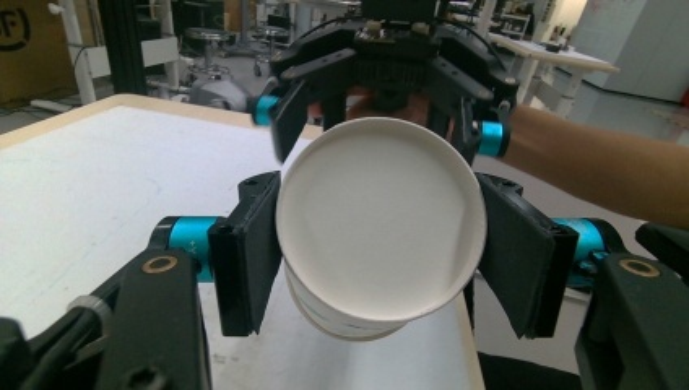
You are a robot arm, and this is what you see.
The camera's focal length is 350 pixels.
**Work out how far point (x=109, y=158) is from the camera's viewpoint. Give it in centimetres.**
41.6 cm.

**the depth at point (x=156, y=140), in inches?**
18.8 in.

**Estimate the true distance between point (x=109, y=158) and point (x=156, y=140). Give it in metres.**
0.072 m.

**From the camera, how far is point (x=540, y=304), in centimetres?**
7.0 cm.

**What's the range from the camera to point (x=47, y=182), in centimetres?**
35.6 cm.

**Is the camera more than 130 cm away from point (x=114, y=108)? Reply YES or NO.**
NO.

